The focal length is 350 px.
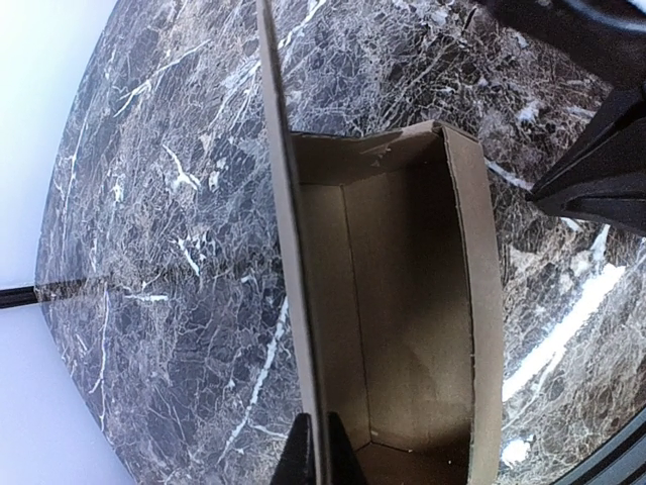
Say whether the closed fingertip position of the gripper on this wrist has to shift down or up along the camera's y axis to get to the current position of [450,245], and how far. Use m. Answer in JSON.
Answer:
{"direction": "up", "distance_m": 0.053}

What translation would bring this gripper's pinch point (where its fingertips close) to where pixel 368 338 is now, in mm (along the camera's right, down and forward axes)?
(29, 1, 102)

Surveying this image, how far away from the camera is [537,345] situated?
15.7 cm

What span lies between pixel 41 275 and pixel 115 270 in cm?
34.2

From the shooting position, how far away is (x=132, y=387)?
359 millimetres

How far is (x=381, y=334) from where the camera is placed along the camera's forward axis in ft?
0.625

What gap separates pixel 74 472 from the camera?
1.239ft

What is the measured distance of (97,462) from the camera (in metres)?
0.406

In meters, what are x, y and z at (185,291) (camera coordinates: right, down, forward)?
(-0.114, 0.042, 0.289)

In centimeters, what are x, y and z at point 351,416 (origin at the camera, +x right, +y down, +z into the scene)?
(2.2, 10.3, 18.8)

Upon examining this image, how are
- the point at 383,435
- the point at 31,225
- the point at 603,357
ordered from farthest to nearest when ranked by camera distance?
1. the point at 31,225
2. the point at 383,435
3. the point at 603,357

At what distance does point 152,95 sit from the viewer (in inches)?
12.06

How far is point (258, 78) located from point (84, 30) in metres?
0.397

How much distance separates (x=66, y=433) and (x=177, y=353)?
37.3 cm

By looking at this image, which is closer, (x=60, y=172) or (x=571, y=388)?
(x=571, y=388)

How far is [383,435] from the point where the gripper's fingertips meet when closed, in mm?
128

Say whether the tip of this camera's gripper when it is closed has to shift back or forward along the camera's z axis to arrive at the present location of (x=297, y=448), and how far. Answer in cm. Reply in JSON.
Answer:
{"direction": "back", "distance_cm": 2.1}

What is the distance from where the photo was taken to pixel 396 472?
0.542ft

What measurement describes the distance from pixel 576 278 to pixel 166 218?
317 mm

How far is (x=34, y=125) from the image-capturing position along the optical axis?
0.414m

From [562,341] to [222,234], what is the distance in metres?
0.242

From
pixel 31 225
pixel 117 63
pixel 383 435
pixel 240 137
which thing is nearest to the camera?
pixel 383 435

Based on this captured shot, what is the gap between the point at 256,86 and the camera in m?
0.240

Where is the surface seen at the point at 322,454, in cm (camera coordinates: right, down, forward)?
(0.2, 4.8, 6.9)

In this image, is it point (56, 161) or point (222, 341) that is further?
point (56, 161)

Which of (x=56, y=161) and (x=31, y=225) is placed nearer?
(x=56, y=161)

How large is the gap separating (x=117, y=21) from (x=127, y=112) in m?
0.173
